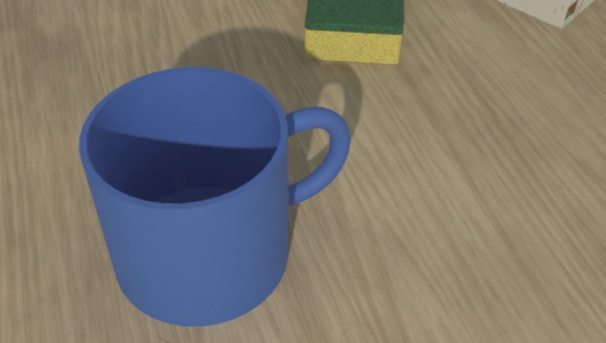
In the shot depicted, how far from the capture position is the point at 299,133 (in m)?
0.42

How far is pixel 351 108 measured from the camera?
1.438 feet

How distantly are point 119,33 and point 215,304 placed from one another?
0.24 meters

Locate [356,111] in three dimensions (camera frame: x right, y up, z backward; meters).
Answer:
(0.032, 0.036, -0.437)

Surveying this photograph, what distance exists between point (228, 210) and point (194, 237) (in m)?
0.02

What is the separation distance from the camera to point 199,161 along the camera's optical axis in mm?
374

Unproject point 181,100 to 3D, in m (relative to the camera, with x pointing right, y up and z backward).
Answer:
(-0.057, 0.033, -0.343)

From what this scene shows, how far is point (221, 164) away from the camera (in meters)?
0.37

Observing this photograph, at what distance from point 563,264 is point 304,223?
13.1cm

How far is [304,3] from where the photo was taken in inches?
20.29

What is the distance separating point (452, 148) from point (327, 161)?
0.309 feet

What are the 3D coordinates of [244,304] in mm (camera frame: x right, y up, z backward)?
(-27, -60, -332)

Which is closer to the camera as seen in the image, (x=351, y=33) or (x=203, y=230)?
(x=203, y=230)

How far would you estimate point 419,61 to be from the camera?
1.546 feet

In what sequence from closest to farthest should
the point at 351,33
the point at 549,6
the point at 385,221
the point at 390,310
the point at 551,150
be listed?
the point at 390,310, the point at 385,221, the point at 551,150, the point at 351,33, the point at 549,6

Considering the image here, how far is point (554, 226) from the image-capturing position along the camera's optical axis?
0.38 meters

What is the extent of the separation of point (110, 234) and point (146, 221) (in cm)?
3.3

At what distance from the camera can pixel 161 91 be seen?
0.34m

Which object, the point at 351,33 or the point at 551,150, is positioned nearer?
the point at 551,150

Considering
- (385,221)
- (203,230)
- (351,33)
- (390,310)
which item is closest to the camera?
(203,230)

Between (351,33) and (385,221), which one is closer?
(385,221)

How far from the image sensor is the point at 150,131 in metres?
0.35

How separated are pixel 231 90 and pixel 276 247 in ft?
0.25
